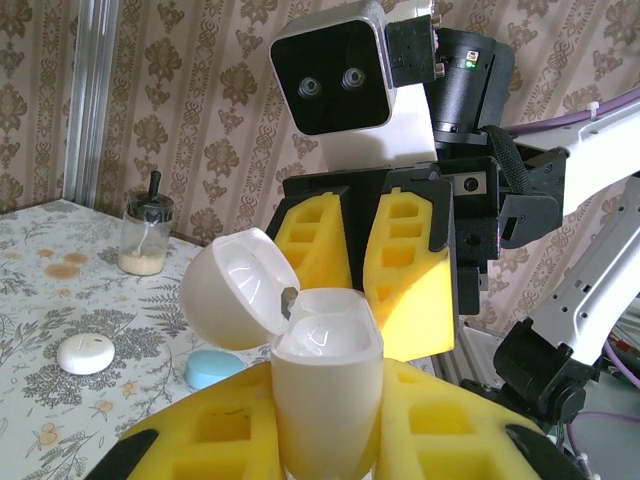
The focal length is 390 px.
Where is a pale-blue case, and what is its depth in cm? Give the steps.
Pixel: (216, 368)
Edges: (184, 376), (232, 355)
Apparent span = sqrt((232 - 184)^2 + (376 - 355)^2) = 52 px
True span ≈ 5.2 cm
Distance from the camera = focal length * true span / apparent span = 390 * 5.2 / 52 = 39.0 cm
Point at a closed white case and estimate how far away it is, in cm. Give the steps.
Pixel: (85, 353)
Edges: (86, 333), (86, 374)
Apparent span = 374 - 333 = 41 px
True span ≈ 4.2 cm
Distance from the camera = focal length * true span / apparent span = 390 * 4.2 / 41 = 40.0 cm
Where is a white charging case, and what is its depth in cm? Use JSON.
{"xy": [327, 400], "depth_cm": 6.2}
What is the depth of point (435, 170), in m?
0.157
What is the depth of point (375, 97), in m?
0.146
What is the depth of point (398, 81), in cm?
14.5
